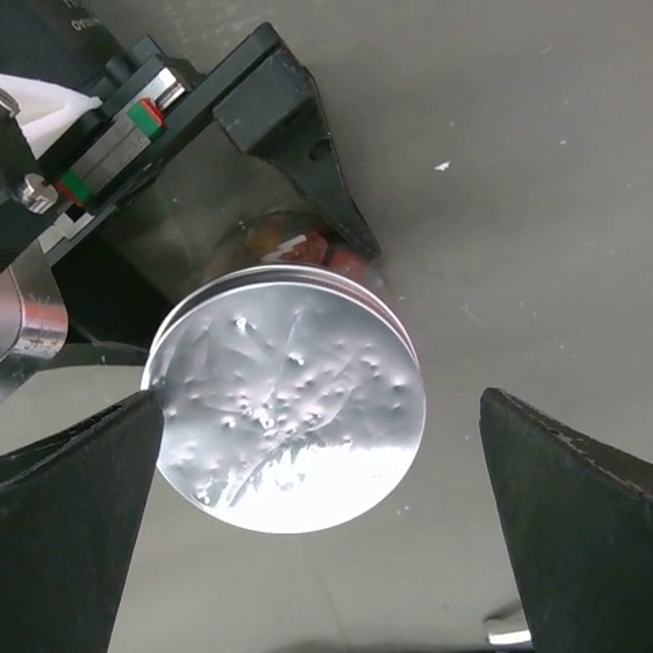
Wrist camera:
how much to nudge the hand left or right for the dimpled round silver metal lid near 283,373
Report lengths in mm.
left 10

